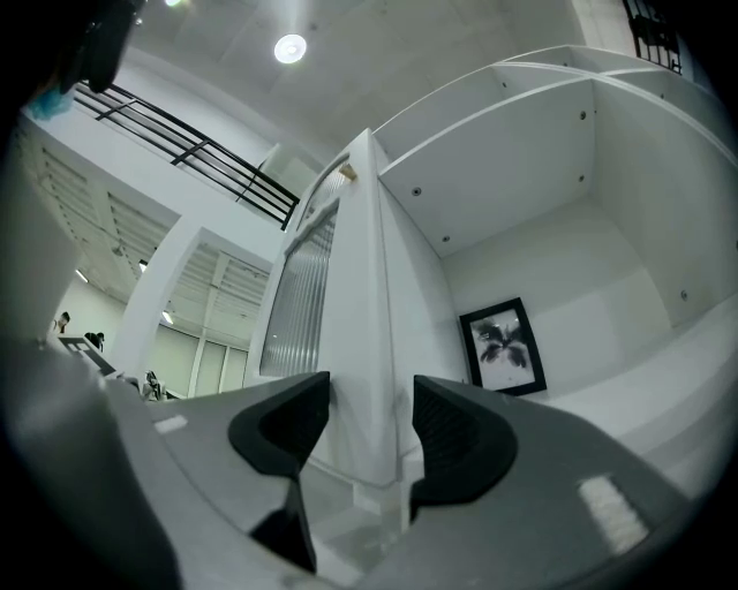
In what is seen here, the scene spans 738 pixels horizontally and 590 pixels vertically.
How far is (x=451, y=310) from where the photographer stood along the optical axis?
0.288 meters

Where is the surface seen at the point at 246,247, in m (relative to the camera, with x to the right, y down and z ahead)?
(-1.110, -0.395, 1.336)

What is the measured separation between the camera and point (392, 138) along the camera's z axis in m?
0.390

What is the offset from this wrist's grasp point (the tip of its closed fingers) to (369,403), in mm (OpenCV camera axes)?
(6, 19, -6)

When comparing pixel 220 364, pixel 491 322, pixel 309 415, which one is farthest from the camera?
pixel 220 364

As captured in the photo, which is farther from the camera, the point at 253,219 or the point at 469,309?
the point at 253,219

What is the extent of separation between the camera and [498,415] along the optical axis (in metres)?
0.041

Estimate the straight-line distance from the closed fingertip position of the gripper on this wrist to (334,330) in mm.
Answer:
34

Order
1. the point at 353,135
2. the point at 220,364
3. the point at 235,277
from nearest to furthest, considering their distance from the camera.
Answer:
the point at 235,277, the point at 353,135, the point at 220,364

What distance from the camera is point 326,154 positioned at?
2.994 meters

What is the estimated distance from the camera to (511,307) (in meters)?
0.244

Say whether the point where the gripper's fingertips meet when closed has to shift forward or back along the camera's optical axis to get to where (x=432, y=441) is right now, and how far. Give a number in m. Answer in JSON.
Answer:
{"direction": "back", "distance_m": 0.042}

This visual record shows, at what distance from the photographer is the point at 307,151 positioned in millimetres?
2583

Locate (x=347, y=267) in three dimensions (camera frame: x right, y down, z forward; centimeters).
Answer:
(-1.8, -1.9, 13.7)

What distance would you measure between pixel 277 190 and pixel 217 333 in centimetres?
406.0

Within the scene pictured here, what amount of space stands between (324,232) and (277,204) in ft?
7.760

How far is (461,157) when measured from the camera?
0.191 m

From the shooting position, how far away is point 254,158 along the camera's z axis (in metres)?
2.060

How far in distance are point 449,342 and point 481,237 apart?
0.242 metres

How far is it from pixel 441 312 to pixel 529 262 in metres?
0.207

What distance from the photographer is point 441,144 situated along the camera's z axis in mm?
180

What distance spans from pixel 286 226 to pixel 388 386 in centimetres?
228.0

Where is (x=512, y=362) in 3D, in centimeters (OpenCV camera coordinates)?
(21.7, 10.9, 21.2)

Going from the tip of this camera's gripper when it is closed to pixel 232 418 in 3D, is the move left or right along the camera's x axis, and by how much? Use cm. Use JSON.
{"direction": "left", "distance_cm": 3.4}

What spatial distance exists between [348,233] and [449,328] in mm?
191

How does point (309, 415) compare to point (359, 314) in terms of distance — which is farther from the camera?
point (359, 314)

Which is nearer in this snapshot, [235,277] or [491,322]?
[491,322]
